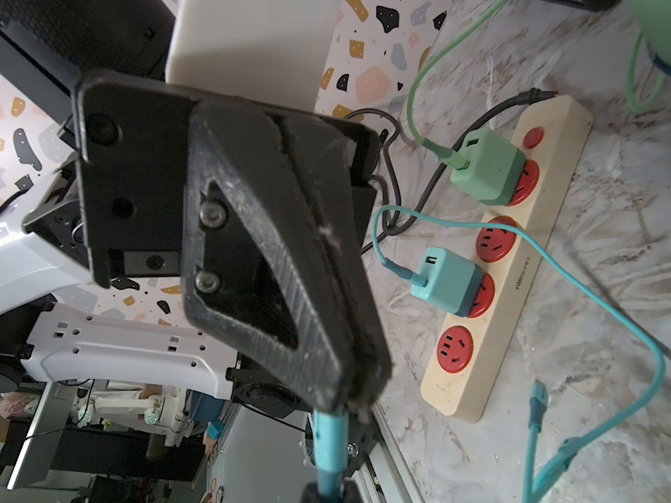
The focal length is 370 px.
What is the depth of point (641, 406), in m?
0.207
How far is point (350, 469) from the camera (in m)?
0.404
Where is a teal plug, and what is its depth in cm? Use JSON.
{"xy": [453, 275], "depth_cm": 28.0}
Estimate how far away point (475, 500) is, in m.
0.278
